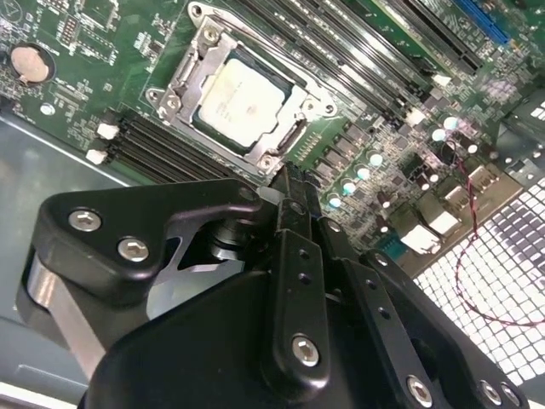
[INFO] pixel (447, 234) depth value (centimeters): 23
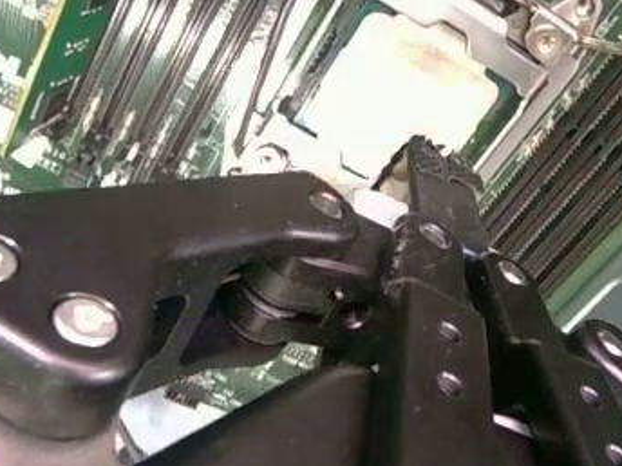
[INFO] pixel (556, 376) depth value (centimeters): 9
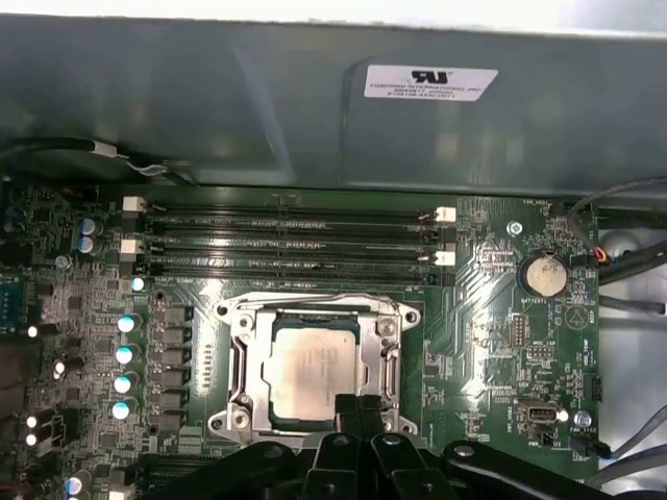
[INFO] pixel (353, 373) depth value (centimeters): 20
